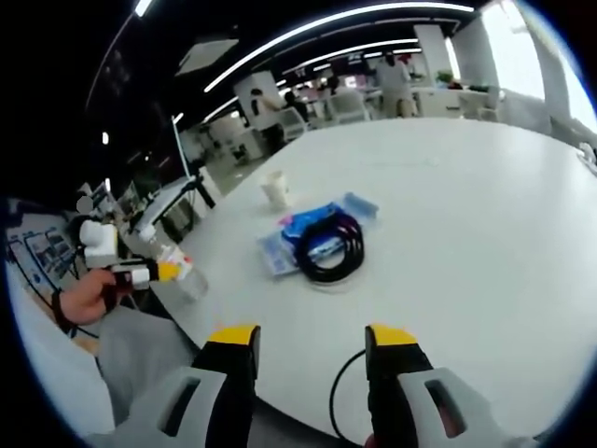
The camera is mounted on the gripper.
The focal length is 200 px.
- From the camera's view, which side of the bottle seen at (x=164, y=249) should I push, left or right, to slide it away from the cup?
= right
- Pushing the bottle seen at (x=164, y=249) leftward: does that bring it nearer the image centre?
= no
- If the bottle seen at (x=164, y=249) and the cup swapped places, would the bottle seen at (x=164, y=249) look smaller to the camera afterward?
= yes
